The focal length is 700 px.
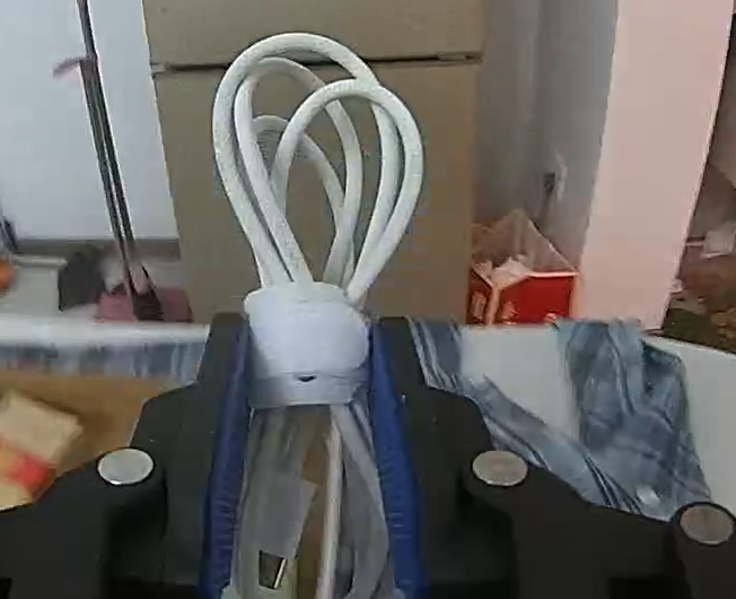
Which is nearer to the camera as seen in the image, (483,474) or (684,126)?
(483,474)

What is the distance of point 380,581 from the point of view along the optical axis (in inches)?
4.79

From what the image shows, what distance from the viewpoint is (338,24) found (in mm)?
968

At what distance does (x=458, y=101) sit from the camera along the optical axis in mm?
1047

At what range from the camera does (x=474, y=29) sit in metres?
0.983

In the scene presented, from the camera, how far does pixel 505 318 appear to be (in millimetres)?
1368

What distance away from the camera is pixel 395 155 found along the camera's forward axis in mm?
126

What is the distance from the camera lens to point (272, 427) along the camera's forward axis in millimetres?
120

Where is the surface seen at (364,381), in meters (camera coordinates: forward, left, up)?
(0.118, 0.001, -0.014)

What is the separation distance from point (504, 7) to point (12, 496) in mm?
1463

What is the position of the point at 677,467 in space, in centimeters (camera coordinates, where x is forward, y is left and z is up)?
(38.1, -18.5, -10.7)

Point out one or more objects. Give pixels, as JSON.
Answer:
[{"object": "coiled white cable", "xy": [314, 181]}]

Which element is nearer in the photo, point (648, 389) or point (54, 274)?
point (648, 389)

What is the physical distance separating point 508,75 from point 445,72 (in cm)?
62.5

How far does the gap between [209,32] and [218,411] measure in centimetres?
99.3

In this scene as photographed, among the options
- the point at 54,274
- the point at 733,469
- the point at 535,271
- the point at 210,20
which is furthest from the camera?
the point at 54,274

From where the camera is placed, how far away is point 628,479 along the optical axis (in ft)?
1.179

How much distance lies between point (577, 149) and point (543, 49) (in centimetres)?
30.2
